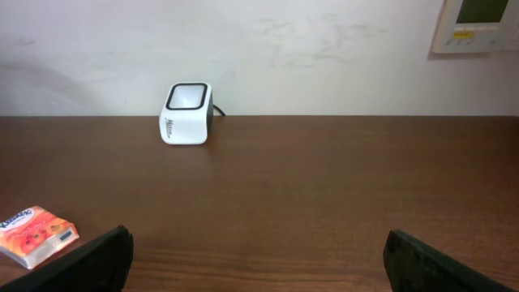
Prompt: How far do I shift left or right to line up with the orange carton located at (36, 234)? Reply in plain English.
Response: Something like 24.3cm left.

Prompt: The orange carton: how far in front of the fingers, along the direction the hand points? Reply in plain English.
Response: The orange carton is 14.6cm ahead.

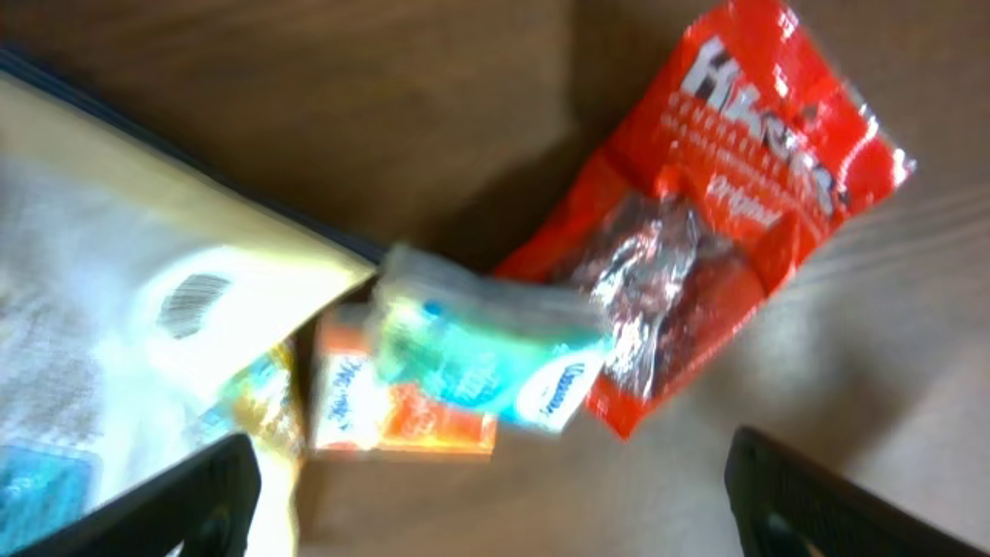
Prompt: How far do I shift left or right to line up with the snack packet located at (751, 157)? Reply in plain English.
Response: Something like 9.3cm right.

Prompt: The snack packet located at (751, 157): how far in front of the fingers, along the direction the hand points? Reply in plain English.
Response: The snack packet located at (751, 157) is 11.1cm ahead.

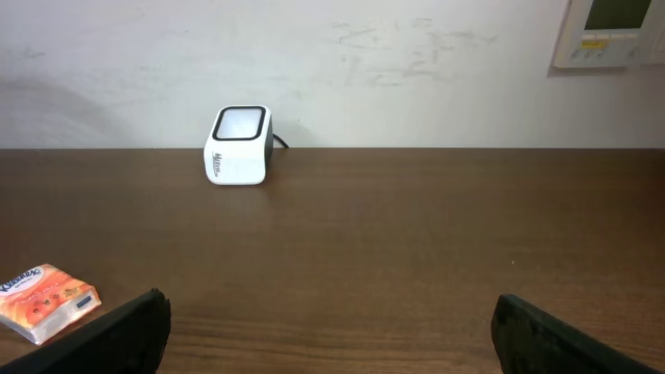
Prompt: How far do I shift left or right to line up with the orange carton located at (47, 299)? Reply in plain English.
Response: Something like 24.3cm left.

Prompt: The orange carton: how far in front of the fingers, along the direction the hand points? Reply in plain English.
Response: The orange carton is 14.6cm ahead.

